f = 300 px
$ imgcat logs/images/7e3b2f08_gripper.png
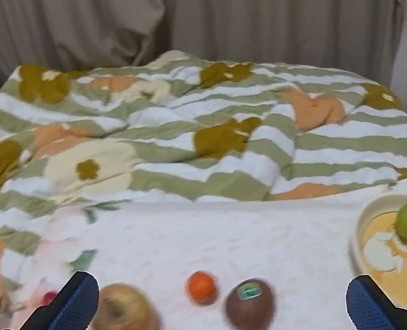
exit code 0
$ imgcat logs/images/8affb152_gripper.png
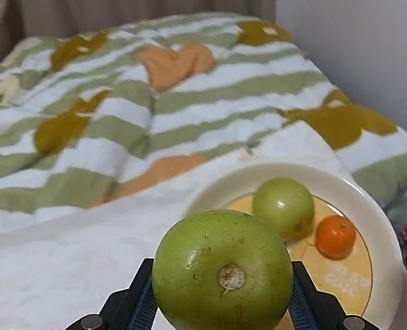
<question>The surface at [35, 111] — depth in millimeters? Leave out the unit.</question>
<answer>718</answer>
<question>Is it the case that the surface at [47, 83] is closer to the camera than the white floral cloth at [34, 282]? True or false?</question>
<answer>False</answer>
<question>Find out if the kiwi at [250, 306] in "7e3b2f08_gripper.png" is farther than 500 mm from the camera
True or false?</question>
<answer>False</answer>
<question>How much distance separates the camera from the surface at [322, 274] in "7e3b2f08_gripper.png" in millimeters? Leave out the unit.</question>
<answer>331</answer>
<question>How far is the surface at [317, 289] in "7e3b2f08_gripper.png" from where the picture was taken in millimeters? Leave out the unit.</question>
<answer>314</answer>
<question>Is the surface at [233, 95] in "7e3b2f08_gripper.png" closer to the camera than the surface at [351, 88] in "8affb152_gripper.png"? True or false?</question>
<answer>False</answer>
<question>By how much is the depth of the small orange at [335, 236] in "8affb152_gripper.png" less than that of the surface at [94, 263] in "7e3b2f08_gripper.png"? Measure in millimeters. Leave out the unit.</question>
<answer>146</answer>
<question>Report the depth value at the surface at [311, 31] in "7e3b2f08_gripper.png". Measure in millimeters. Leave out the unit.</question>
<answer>1276</answer>
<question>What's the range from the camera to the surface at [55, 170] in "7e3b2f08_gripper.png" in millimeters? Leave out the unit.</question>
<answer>765</answer>
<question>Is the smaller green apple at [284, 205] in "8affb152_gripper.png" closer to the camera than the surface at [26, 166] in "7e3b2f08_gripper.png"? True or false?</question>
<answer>True</answer>
